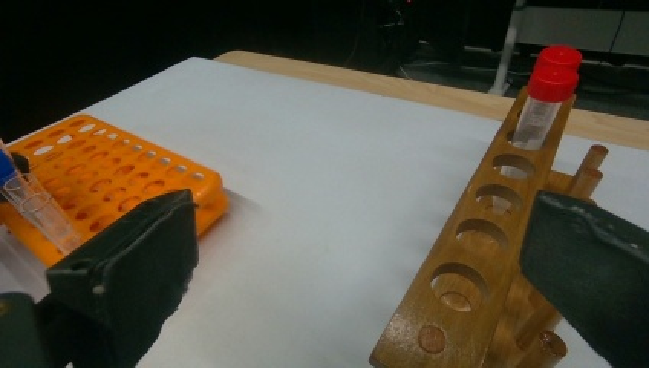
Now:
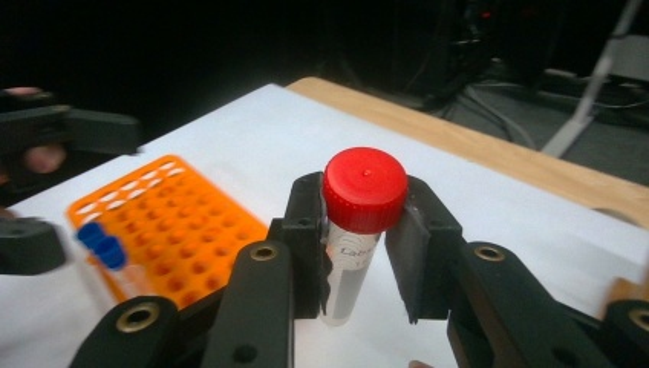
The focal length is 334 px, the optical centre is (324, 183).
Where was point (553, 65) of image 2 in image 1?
[471, 42]
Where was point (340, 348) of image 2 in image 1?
[263, 253]
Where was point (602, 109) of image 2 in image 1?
[516, 77]
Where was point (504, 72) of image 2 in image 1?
[432, 53]
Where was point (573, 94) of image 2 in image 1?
[492, 66]
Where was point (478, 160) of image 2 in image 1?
[393, 97]
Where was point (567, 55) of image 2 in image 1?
[483, 32]
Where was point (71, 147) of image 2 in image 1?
moved
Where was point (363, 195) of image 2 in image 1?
moved
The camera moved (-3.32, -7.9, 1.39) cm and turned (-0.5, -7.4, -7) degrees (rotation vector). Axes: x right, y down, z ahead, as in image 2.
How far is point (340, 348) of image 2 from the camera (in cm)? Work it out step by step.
In image 1: (263, 253)
Lens distortion: small
Corrected for the turn = (263, 253) rotated by (0.5, 7.4, 7) degrees = (299, 244)
Parallax in y = 244 − 348 = -104 px
Pixels from centre = 244 − 183 = 61 px
Depth = (focal length × move down − pixels from centre × move ahead) / parallax = (334 × (-7.9) − 61 × 1.39) / (-104) = (-2638.6 − 84.79) / (-104) = -2723.39 / (-104) = 26.2 cm
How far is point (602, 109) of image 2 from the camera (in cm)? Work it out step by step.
In image 1: (516, 77)
Lens distortion: small
Corrected for the turn = (516, 77) rotated by (0.5, 7.4, 7) degrees = (592, 93)
Parallax in y = 93 − 109 = -16 px
Pixels from centre = 93 − 183 = -90 px
Depth = (focal length × move down − pixels from centre × move ahead) / parallax = (334 × (-7.9) − (-90) × 1.39) / (-16) = (-2638.6 − (-125.1)) / (-16) = -2513.5 / (-16) = 157.1 cm
